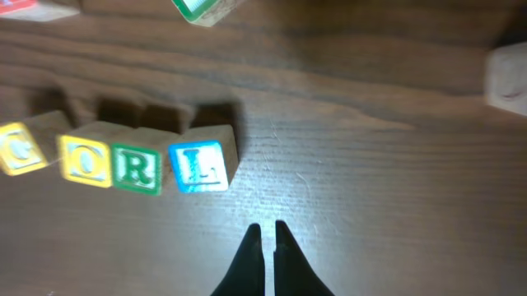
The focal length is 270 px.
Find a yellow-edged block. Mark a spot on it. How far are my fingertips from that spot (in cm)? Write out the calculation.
Where the fingertips would meet: at (260, 244), depth ≈ 9.5 cm
Yellow-edged block: at (85, 144), depth ≈ 15.2 cm
Ahead = object depth − fingertip depth = 15.2 − 9.5 = 5.7 cm
Right of the fingertips ≈ -10.1 cm
Down from the fingertips ≈ -3.6 cm
Distance = √(ahead² + right² + down²) = √(5.7² + (-10.1)² + (-3.6)²) = 12.1 cm
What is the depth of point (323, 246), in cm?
19.3
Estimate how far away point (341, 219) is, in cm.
18.3
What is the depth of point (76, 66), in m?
0.168
